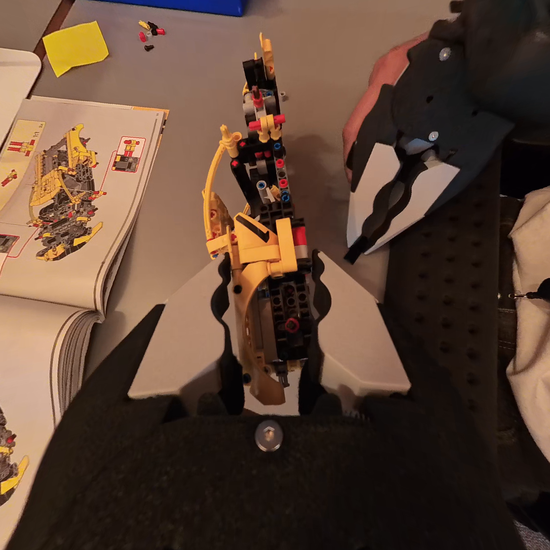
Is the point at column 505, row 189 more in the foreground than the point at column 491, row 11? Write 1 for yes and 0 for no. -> 0
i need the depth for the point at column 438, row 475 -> approximately 44 mm
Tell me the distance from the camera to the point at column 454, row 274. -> approximately 220 mm
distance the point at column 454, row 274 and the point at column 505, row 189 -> approximately 311 mm
